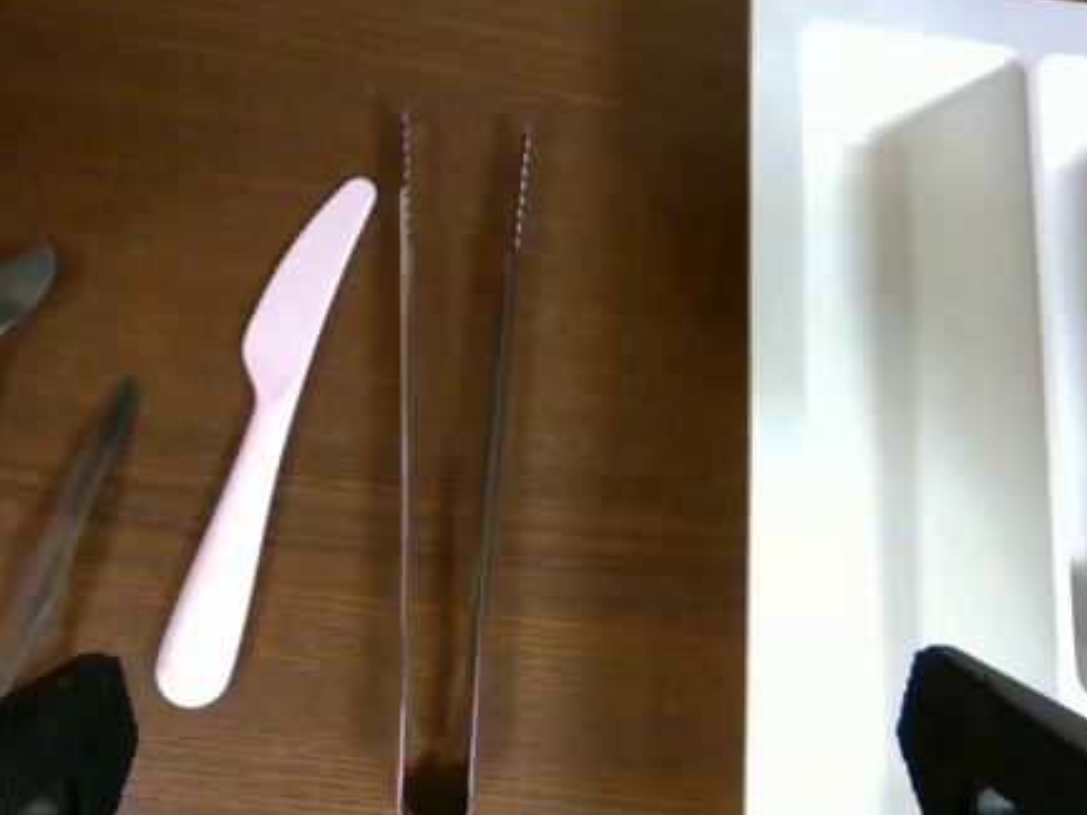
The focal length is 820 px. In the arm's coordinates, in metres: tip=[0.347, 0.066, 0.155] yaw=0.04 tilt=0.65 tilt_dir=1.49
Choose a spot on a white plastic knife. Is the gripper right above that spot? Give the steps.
White plastic knife: at (295, 305)
Where the gripper would land: (469, 612)
Error right in the image ≈ -0.057 m
Error up in the image ≈ 0.096 m
Image right, in the arm's axes = (cos(yaw), sin(yaw)) = (cos(0.04), sin(0.04)) = (0.999, 0.040)
Image up, in the arm's axes = (-sin(yaw), cos(yaw)) = (-0.040, 0.999)
Move = error right × image right + error up × image up = -0.057 × (0.999, 0.040) + 0.096 × (-0.040, 0.999) = (-0.061, 0.094) m
Target = tip + move = (0.347, 0.066) + (-0.061, 0.094) = (0.286, 0.160) m
Length of the move = √((-0.061)² + 0.094²) = 0.112 m
Lined up (within 0.02 m)? 0.112 ≥ 0.02, so no
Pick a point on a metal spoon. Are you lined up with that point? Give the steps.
Metal spoon: at (3, 293)
Where the gripper would land: (469, 612)
Error right in the image ≈ -0.148 m
Error up in the image ≈ 0.097 m
Image right, in the arm's axes = (cos(yaw), sin(yaw)) = (cos(0.04), sin(0.04)) = (0.999, 0.040)
Image up, in the arm's axes = (-sin(yaw), cos(yaw)) = (-0.040, 0.999)
Move = error right × image right + error up × image up = -0.148 × (0.999, 0.040) + 0.097 × (-0.040, 0.999) = (-0.152, 0.091) m
Target = tip + move = (0.347, 0.066) + (-0.152, 0.091) = (0.195, 0.157) m
Length of the move = √((-0.152)² + 0.091²) = 0.177 m
Lined up (within 0.02 m)? 0.177 ≥ 0.02, so no
